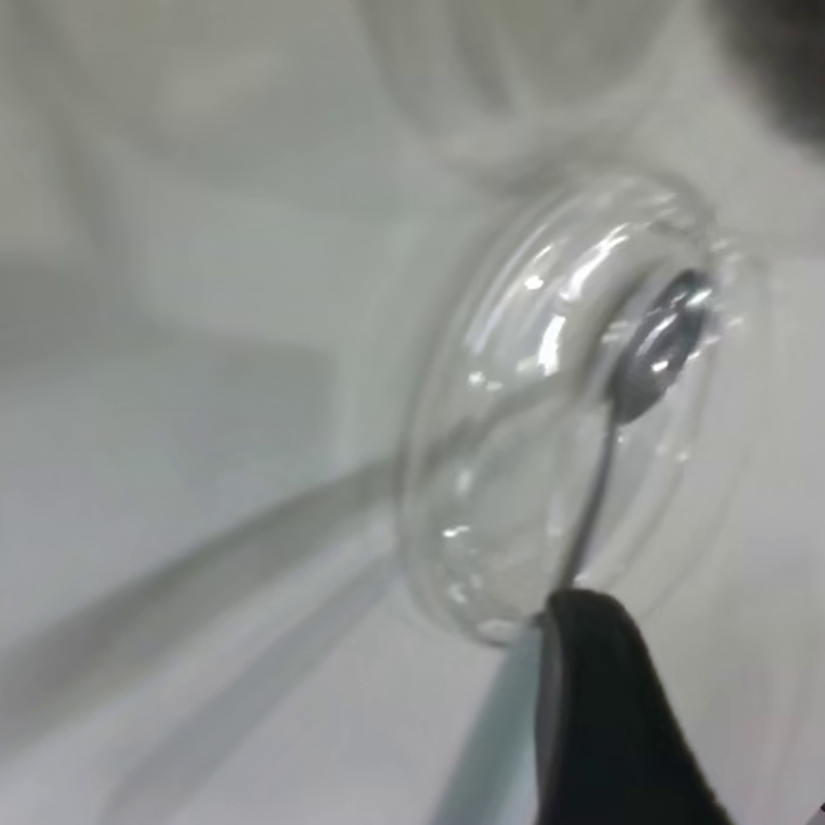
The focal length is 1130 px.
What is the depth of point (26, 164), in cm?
12.6
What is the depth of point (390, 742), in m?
0.217
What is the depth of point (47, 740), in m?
0.153
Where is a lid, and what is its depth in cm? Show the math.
Pixel: (507, 418)
Opposite edges: (457, 624), (667, 178)
Size in pixels = sqrt((667 - 457)^2 + (624 - 178)^2) = 493 px
Physical size: about 10.0 cm
Distance = focal length * physical size / size in pixels = 1130 * 10.0 / 493 = 22.9 cm
